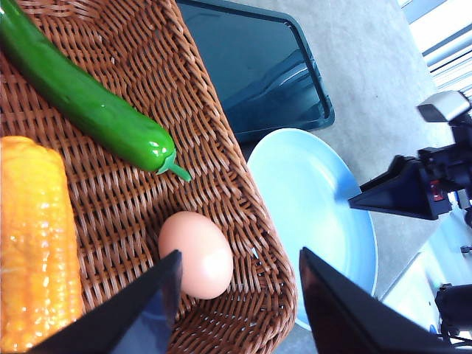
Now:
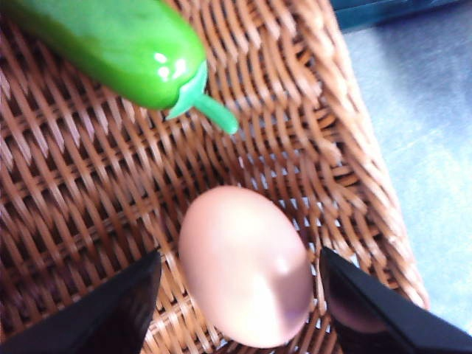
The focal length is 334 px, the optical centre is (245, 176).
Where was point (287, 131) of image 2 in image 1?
[215, 183]
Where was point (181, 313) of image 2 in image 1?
hidden
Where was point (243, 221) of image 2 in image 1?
[194, 225]
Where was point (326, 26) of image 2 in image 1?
[229, 135]
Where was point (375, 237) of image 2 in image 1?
[262, 233]
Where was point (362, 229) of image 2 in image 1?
[256, 231]
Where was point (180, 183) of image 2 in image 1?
[155, 216]
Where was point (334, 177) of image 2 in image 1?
[239, 204]
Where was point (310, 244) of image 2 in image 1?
[231, 245]
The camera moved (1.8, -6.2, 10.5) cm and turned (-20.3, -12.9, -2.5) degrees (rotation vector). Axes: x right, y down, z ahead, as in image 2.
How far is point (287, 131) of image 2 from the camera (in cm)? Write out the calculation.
In image 1: (215, 183)
Lens distortion: small
Corrected for the turn = (215, 183) rotated by (20.3, 12.9, 2.5) degrees = (294, 60)
Disparity in y = 60 - 131 = -71 px
Pixels from centre = 60 - 176 = -116 px
Depth = (focal length * move down - pixels from centre * move ahead) / disparity = (334 * (-6.2) - (-116) * 10.5) / (-71) = (-2070.8 - (-1218)) / (-71) = -852.8 / (-71) = 12.0 cm
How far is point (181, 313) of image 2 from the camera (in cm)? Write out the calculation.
In image 1: hidden, so can't triangulate
Depth by eye ≈ 13.7 cm
